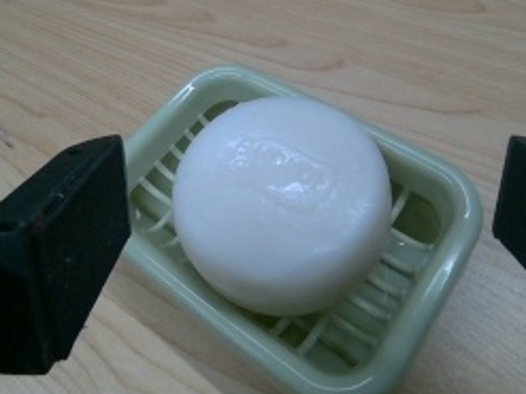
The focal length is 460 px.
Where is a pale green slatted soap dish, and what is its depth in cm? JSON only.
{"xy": [435, 241], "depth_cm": 14.6}
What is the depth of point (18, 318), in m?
0.065
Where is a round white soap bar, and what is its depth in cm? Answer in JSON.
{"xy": [282, 199], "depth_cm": 12.9}
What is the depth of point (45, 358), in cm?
6.6
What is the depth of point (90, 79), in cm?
24.4
